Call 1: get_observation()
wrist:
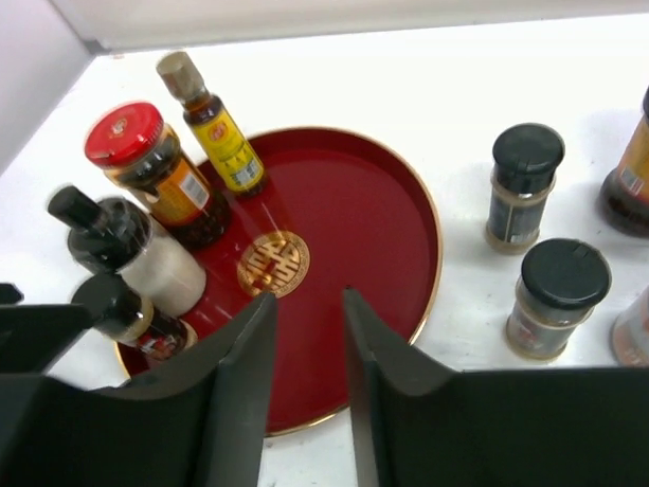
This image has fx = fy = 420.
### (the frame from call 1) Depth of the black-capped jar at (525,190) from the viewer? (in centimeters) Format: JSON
{"answer_cm": 26.7}

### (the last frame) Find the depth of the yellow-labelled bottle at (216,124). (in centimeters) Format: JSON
{"answer_cm": 35.7}

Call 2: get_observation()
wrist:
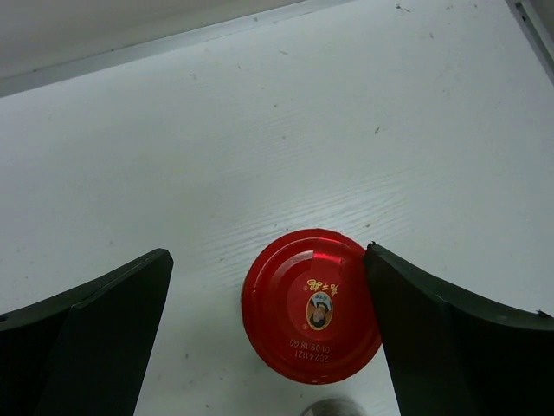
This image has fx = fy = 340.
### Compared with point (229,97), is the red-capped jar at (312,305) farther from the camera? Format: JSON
{"answer": false}

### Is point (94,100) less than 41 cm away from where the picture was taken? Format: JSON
{"answer": true}

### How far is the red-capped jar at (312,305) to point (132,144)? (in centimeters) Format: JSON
{"answer_cm": 23.7}

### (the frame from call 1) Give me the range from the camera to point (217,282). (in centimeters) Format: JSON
{"answer_cm": 38.7}

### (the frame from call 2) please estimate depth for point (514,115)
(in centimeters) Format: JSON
{"answer_cm": 32.9}

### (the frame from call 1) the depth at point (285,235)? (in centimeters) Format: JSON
{"answer_cm": 39.6}

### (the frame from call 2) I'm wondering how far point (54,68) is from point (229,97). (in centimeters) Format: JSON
{"answer_cm": 17.5}

